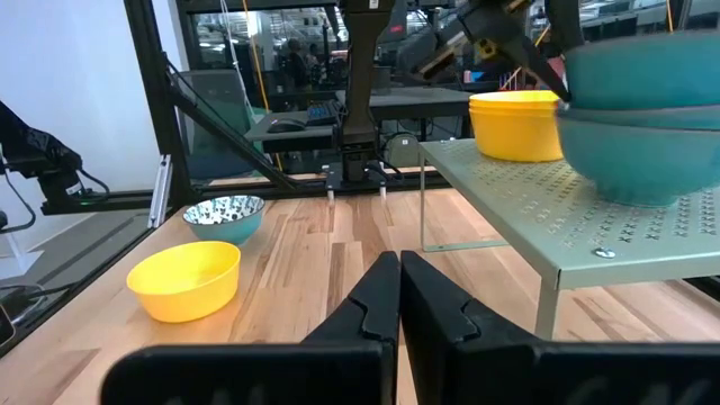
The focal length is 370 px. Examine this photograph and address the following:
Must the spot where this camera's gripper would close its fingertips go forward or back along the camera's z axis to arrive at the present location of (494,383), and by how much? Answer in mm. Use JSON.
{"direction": "back", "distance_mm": 65}

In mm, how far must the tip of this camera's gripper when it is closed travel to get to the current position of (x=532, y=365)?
73

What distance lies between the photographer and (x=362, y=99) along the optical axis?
0.659 m

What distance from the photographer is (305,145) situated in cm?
113.9

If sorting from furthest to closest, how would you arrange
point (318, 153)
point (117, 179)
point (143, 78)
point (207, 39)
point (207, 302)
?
point (207, 39), point (117, 179), point (318, 153), point (143, 78), point (207, 302)

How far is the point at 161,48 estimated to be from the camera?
0.658 m

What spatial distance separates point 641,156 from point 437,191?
542 mm

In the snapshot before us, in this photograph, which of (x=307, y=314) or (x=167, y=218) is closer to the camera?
(x=307, y=314)

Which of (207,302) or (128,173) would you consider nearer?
(207,302)

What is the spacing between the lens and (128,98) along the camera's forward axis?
9.654 feet

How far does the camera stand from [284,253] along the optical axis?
0.531 metres

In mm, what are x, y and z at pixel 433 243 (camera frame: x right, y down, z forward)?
(99, 59, 534)

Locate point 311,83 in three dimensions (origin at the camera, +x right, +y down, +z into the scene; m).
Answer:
(-0.527, -1.142, 3.480)

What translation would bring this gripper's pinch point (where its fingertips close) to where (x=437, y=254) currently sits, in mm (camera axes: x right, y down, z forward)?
(88, 53, 396)

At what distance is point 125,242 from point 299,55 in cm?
315.0

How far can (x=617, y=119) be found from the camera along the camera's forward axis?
207 mm

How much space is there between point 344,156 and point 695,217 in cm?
60.1

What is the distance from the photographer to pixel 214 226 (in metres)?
0.506

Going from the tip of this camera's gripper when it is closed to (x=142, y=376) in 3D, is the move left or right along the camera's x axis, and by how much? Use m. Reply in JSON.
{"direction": "left", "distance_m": 0.032}

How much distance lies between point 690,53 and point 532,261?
13.1cm

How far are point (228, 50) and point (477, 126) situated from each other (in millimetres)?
3523

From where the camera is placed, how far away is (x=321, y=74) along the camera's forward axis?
135.93 inches

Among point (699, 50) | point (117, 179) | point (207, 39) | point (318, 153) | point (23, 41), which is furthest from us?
point (207, 39)

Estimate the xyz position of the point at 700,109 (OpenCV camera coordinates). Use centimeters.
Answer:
(17.1, -4.8, 18.5)

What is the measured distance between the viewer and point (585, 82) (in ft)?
0.717

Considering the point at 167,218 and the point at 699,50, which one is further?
the point at 167,218

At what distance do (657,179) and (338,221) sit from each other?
1.571 feet
